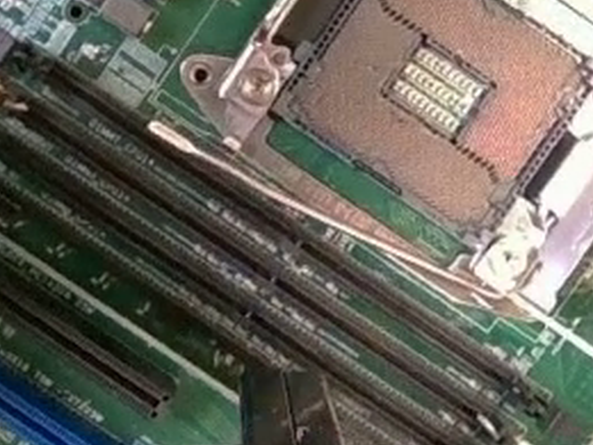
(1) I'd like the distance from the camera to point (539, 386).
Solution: 22.1 cm
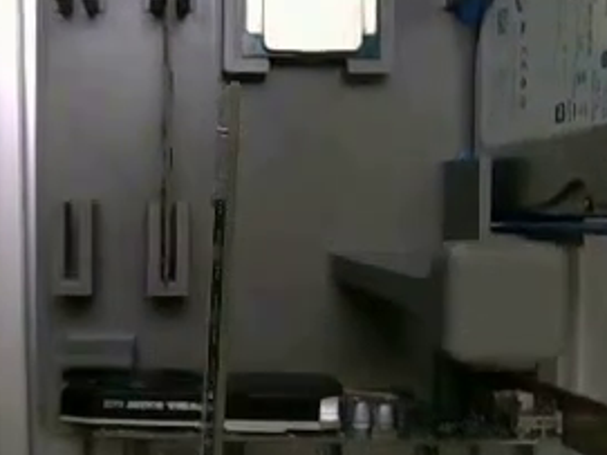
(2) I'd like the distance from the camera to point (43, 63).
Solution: 33.7 cm
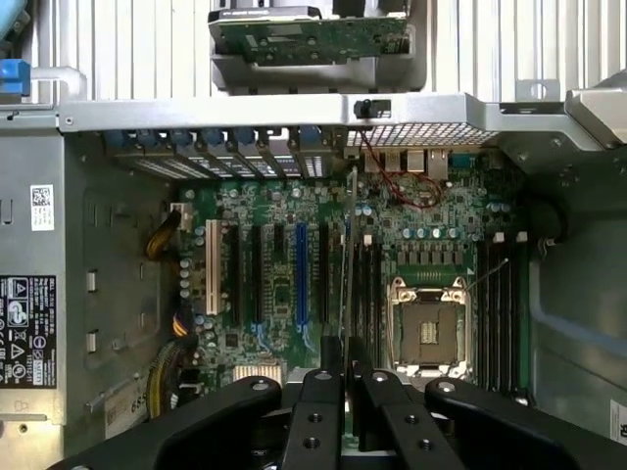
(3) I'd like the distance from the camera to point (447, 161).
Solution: 32.5 cm
